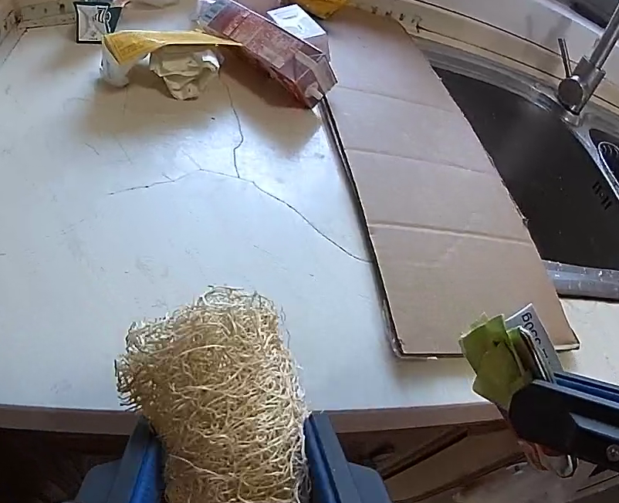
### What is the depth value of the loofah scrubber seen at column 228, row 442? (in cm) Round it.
approx. 10 cm

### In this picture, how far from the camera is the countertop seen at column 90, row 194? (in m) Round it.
approx. 0.29 m

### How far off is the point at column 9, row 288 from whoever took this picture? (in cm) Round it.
approx. 23 cm

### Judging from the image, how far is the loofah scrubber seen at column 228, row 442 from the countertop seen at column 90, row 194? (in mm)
approx. 247 mm

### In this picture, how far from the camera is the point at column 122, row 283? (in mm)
approx. 258 mm

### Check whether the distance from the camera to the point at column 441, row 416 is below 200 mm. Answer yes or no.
no

